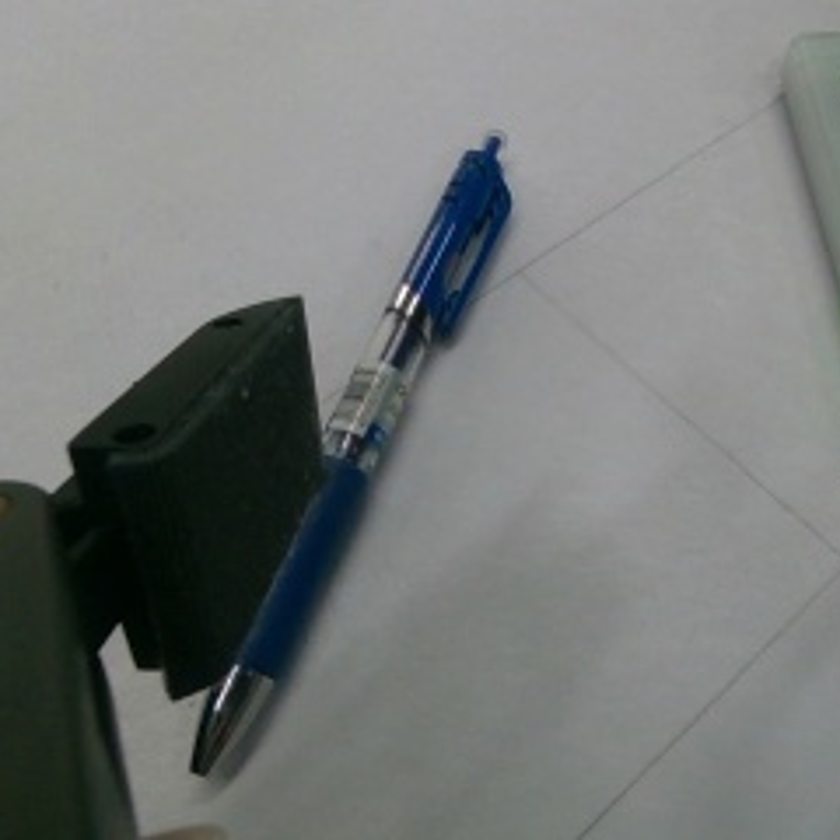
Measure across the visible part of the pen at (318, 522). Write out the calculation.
True size ≈ 13.7 cm
Edges: (197, 773), (495, 159)
Size in the image = sqrt((495 - 197)^2 + (773 - 159)^2) = 682 px
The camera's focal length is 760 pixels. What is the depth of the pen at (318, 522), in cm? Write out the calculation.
Distance from the camera = focal length * true size / size in the image = 760 * 13.7 / 682 = 15.3 cm
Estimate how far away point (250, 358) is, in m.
0.087
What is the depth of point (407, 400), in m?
0.154
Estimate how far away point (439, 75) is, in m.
0.208
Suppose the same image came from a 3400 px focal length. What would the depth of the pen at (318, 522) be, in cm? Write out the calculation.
Distance from the camera = focal length * true size / size in the image = 3400 * 13.7 / 682 = 68.3 cm
